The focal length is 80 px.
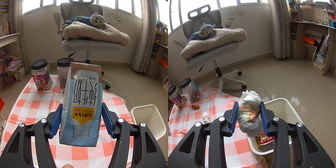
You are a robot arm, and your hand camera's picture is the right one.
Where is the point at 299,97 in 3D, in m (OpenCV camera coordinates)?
(0.459, 0.129, 0.666)

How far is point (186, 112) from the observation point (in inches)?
14.83

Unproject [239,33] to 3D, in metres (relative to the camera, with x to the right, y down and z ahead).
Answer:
(-0.094, -0.388, 0.524)

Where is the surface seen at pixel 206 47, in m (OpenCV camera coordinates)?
(-0.319, -0.259, 0.451)

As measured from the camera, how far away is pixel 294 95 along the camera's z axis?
69.5 centimetres

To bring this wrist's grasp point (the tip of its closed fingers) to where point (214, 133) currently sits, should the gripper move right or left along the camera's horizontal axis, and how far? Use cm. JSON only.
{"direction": "left", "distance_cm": 2.8}

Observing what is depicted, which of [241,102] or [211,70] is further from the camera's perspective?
[211,70]

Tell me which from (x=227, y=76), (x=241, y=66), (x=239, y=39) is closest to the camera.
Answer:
(x=239, y=39)

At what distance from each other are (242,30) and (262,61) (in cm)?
88.4

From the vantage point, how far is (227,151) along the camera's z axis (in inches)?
8.38

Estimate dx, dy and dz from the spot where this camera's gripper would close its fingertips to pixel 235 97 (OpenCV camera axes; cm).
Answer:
(-9.7, 4.6, 35.4)

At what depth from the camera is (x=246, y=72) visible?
3.822 feet

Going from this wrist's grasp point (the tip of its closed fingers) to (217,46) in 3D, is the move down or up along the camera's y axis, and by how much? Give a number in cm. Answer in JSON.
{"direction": "up", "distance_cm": 31.3}

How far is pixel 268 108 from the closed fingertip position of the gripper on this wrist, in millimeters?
284

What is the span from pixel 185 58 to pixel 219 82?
1.543 ft

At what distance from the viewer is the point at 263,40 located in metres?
1.27

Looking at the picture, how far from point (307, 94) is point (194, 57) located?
1073 mm

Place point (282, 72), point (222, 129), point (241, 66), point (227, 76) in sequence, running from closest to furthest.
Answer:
point (222, 129) → point (227, 76) → point (282, 72) → point (241, 66)

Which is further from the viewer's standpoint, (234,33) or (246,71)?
(246,71)

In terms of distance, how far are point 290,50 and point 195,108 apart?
63.50 inches

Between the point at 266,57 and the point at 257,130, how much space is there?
150.3 cm

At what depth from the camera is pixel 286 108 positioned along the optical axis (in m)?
0.37

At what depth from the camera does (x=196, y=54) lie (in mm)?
468

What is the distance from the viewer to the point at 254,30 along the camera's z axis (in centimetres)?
113.0

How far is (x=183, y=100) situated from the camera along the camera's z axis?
42.5 cm

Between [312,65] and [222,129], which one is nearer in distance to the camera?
[222,129]

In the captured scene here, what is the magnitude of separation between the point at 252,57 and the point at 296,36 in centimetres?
90.7
